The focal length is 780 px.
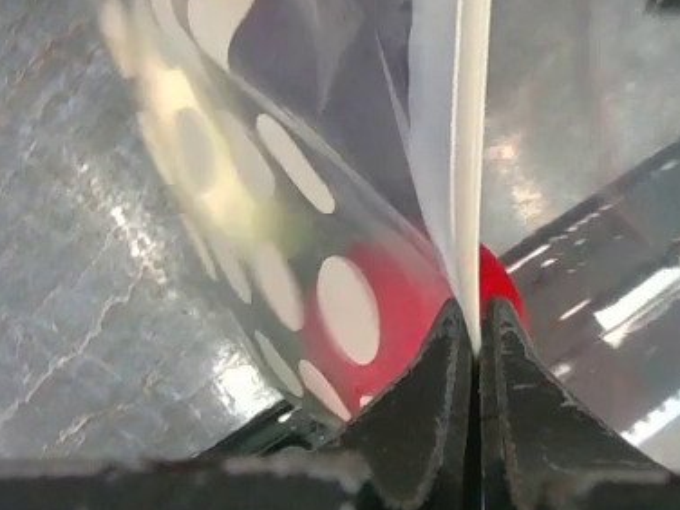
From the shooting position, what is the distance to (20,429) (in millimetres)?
372

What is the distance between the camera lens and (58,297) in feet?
1.190

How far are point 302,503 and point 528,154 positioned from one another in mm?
360

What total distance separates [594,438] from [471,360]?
0.107 feet

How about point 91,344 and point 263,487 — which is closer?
point 263,487

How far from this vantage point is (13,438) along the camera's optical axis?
373mm

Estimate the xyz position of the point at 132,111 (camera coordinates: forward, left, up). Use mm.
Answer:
(351, 85, 62)

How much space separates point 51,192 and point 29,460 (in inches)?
4.65

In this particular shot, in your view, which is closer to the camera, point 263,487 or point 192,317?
point 263,487

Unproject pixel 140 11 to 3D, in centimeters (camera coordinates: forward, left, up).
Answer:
(34.2, 8.1, 10.2)

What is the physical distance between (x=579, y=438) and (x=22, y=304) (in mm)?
321

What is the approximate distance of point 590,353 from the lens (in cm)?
39.7

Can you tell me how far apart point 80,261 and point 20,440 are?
0.083 m

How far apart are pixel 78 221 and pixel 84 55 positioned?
7.0 cm

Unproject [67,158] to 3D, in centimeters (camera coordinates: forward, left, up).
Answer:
(35.2, 11.1, 4.1)

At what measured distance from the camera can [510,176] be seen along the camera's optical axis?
1.236 ft

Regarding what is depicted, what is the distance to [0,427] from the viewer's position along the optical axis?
1.217 ft

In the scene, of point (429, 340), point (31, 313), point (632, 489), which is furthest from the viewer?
point (31, 313)

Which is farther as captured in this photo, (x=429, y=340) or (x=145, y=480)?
(x=429, y=340)

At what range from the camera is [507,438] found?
0.082m

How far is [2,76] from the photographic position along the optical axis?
34.3 centimetres

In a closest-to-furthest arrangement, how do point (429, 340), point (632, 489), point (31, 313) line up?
point (632, 489), point (429, 340), point (31, 313)

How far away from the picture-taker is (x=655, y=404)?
407 millimetres
